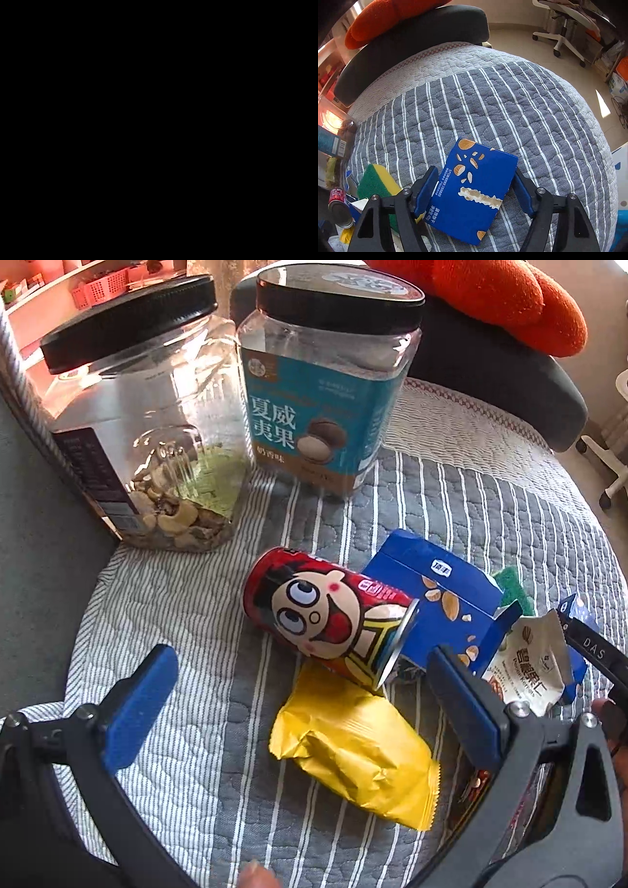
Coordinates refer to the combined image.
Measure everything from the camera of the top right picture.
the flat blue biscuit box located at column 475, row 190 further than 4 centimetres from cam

Yes.

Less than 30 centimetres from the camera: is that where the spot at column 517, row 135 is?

Yes.

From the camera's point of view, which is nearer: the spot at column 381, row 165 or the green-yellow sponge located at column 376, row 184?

The green-yellow sponge located at column 376, row 184.

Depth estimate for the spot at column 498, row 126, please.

13.0 centimetres.

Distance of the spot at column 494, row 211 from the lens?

7.8 centimetres.

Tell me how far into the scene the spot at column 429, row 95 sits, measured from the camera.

14.9 centimetres.

